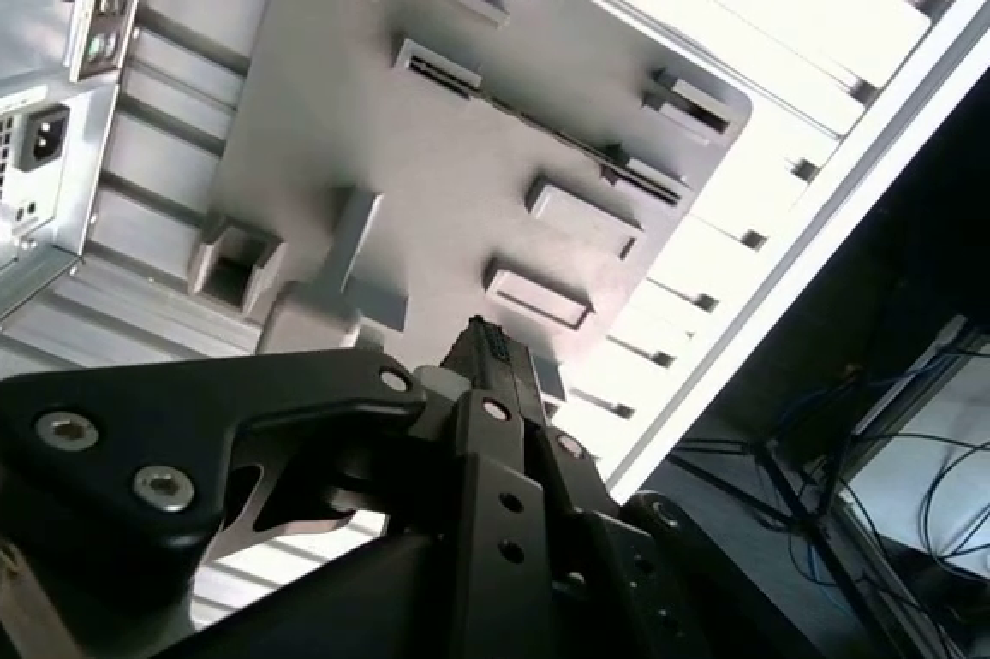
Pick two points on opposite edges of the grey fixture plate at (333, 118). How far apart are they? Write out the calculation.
Actual size ≈ 21.5 cm
Edge pixels: (261, 33), (644, 270)
Size in the image = √((644 - 261)² + (270 - 33)²) = 450 px
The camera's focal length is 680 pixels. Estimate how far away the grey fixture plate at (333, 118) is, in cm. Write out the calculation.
Distance = focal length × actual size / size in the image = 680 × 21.5 / 450 = 32.5 cm
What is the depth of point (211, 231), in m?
0.324
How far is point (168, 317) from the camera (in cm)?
37.7
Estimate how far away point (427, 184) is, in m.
0.330
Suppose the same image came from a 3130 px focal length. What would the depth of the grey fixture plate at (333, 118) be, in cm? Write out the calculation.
Distance = focal length × actual size / size in the image = 3130 × 21.5 / 450 = 149.5 cm
